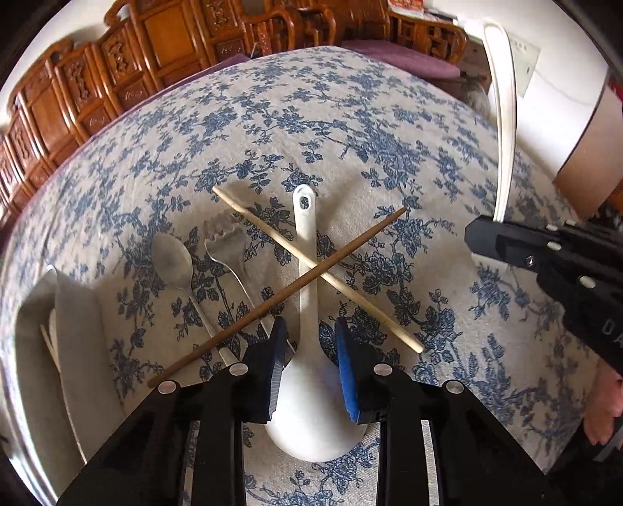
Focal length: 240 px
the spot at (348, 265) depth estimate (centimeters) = 15.1
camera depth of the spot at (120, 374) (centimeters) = 12.2
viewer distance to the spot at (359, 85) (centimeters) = 27.7
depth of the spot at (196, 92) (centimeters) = 32.0
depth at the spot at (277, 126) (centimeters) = 22.7
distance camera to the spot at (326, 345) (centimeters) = 13.0
